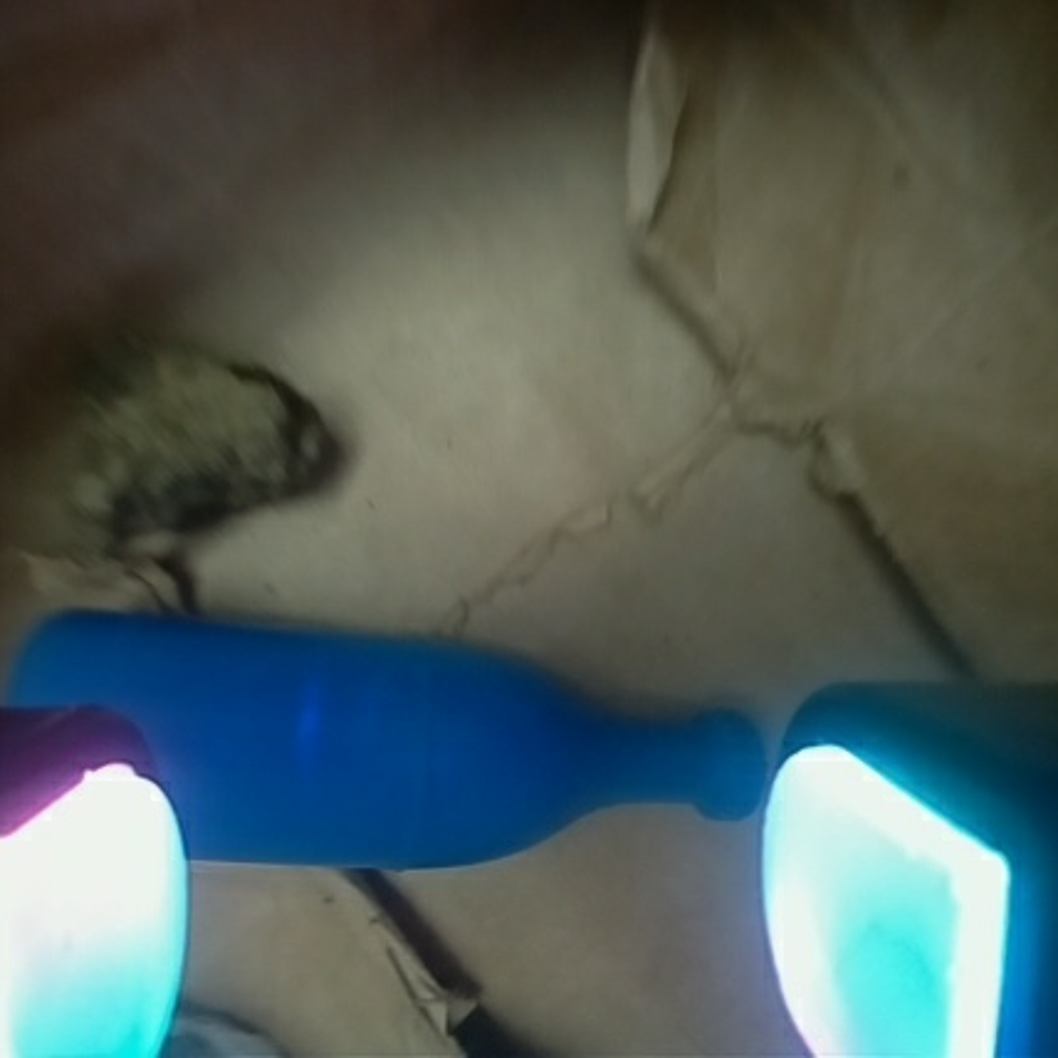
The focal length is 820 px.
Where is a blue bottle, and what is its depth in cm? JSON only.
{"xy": [307, 747], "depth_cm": 10.6}
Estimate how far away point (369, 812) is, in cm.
10.7
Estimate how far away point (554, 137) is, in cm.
13.4
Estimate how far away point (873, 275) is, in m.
0.133
